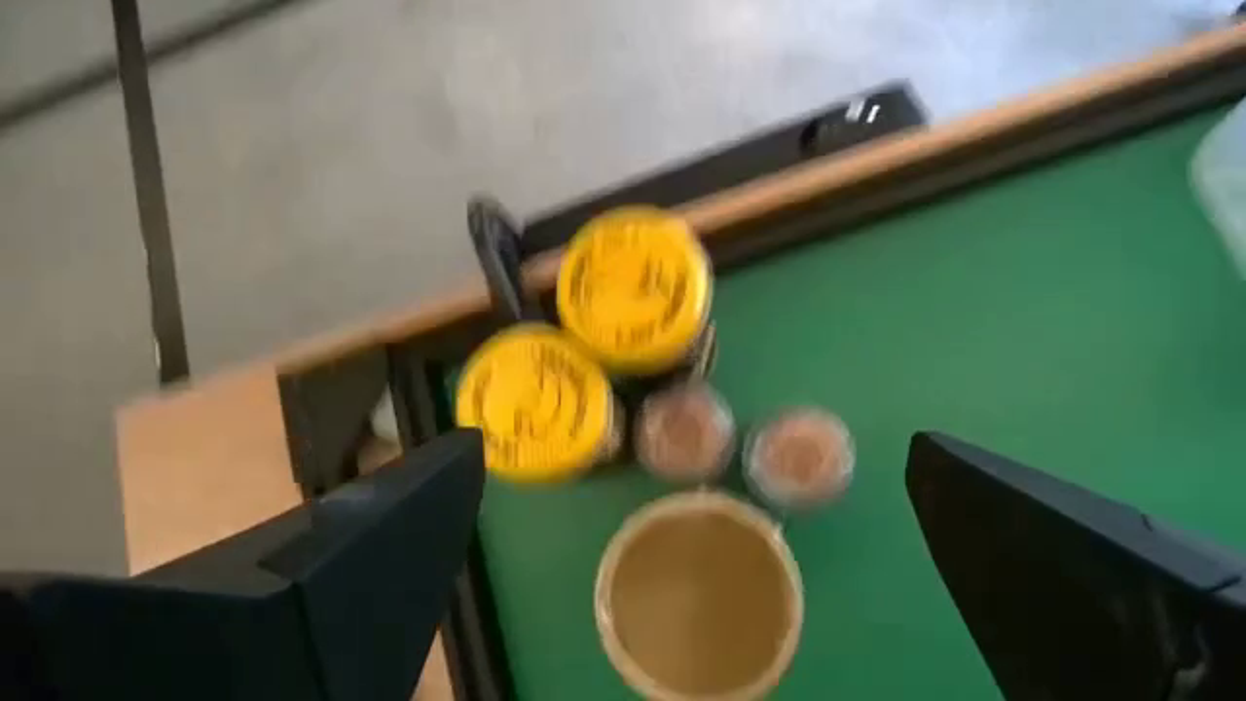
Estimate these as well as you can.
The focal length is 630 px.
Would you mind estimating how wide one of the jars is? Answer in a sentence. It measures about 4.8 cm.
Find the distance between the jars and the camera. Tell me briefly. Maybe 19.5 cm.
